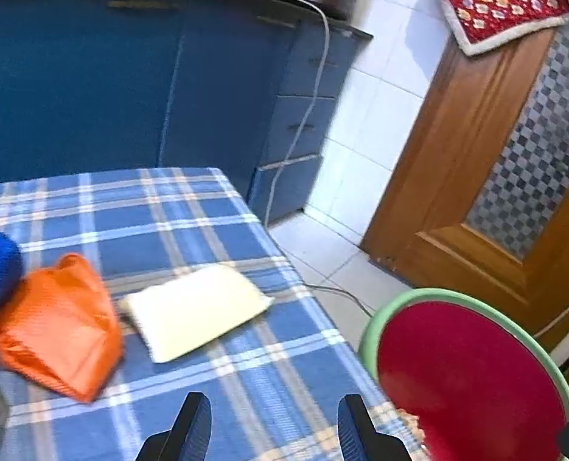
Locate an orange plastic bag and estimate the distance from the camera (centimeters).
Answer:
(61, 328), 17.5 centimeters

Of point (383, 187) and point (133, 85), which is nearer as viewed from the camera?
point (133, 85)

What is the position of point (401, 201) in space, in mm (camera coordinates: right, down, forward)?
(404, -109, 1263)

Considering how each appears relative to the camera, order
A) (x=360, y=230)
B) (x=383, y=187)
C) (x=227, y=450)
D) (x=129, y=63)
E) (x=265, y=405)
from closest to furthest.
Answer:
(x=227, y=450) < (x=265, y=405) < (x=129, y=63) < (x=383, y=187) < (x=360, y=230)

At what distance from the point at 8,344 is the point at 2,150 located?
1.575 ft

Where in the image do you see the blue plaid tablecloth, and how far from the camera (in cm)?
(176, 219), 33.6 cm

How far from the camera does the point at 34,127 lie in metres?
0.51

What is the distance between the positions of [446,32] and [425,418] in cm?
115.2

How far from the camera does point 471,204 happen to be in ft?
3.72

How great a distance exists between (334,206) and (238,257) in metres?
1.23

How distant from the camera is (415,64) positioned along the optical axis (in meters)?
1.15

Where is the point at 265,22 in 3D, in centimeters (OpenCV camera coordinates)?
(-4.3, -51.4, 81.8)

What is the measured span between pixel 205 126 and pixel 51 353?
0.78 metres

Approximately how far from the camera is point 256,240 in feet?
1.11

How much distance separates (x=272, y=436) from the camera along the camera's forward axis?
183 millimetres

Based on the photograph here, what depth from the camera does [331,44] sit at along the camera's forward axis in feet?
3.55

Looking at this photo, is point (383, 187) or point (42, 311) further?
point (383, 187)

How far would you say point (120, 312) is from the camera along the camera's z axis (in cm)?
22.9

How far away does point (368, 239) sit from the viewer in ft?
4.65
